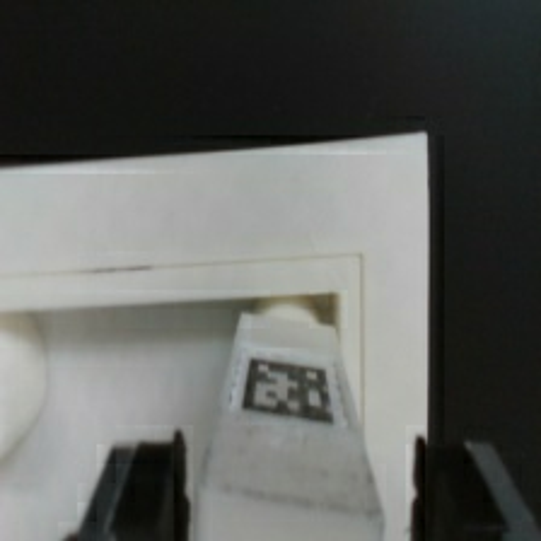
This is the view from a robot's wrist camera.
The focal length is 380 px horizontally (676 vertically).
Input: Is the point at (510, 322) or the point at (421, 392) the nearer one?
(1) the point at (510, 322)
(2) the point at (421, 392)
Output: (2) the point at (421, 392)
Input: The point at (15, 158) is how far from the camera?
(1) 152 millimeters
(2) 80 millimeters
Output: (1) 152 millimeters
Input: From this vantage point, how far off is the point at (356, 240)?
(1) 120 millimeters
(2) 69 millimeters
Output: (1) 120 millimeters
